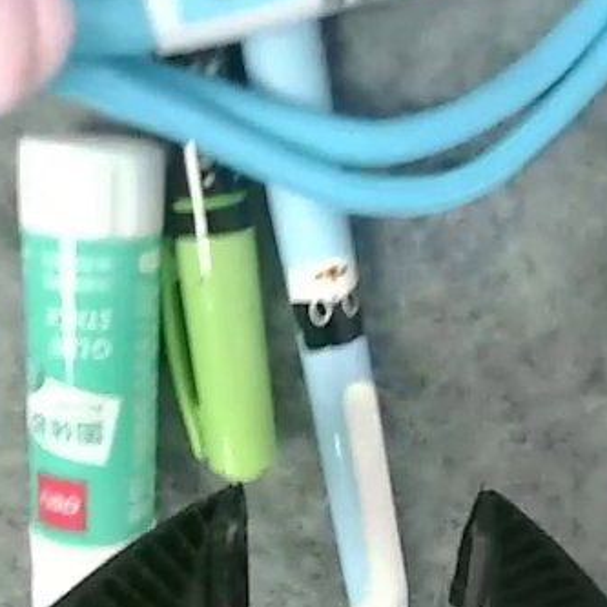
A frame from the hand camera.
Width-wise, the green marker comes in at 0.6 inches.
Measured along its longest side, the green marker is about 2.1 inches.
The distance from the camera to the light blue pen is 5.2 inches.
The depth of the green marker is 5.1 inches.
